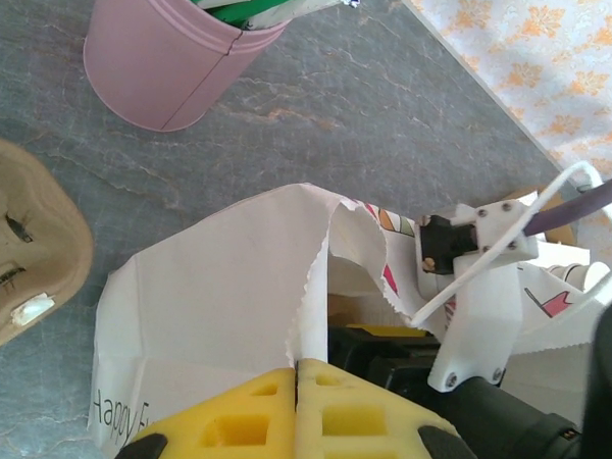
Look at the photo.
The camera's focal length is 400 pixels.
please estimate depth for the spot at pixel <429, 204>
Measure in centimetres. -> 52.4 cm.
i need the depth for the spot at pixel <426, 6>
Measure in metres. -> About 0.593 m from the camera.
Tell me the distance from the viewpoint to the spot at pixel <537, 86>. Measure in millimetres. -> I'd say 663 mm.
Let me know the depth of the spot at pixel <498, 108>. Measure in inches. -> 26.2 in, roughly.
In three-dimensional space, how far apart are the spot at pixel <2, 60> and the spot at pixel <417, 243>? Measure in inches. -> Best guess: 12.0 in.
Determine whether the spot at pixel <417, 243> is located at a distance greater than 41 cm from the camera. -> no
